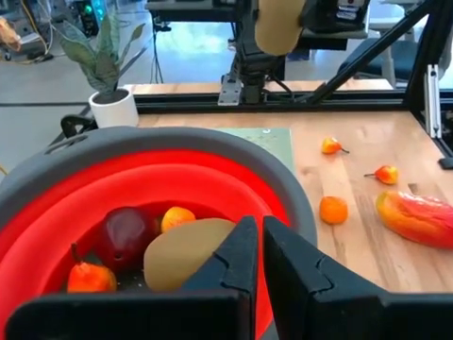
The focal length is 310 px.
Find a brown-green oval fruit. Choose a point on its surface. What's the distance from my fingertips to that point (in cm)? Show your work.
Where the fingertips would meet: pixel (257, 226), depth: about 11.0 cm
Brown-green oval fruit: pixel (181, 249), depth: about 18.4 cm
Ahead = object depth - fingertip depth = 18.4 - 11.0 = 7.4 cm
Right of the fingertips: about -3.9 cm
Down from the fingertips: about 2.7 cm
Total distance = sqrt(ahead^2 + right^2 + down^2) = sqrt(7.4^2 + (-3.9)^2 + 2.7^2) = 8.8 cm
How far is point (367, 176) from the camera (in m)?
0.531
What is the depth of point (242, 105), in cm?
72.6
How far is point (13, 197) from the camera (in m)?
0.197
